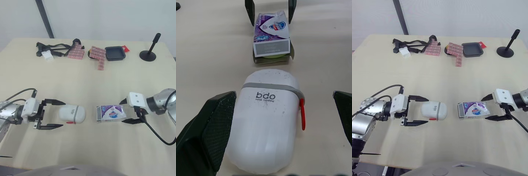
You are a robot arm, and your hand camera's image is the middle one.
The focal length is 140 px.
- distance camera the case @ (267, 121)
In millimeters, please. No need to be exact.
= 127
- In this picture, how far from the camera is the spot at pixel (284, 139)? In millimeters, please. No need to be exact.
= 117
- What distance is the spot at pixel (273, 58) from the camera at? In millimeters, please. No need to be exact.
= 234
- I want the one farther from the camera, the spot at pixel (210, 111) or the spot at pixel (286, 87).
= spot at pixel (286, 87)
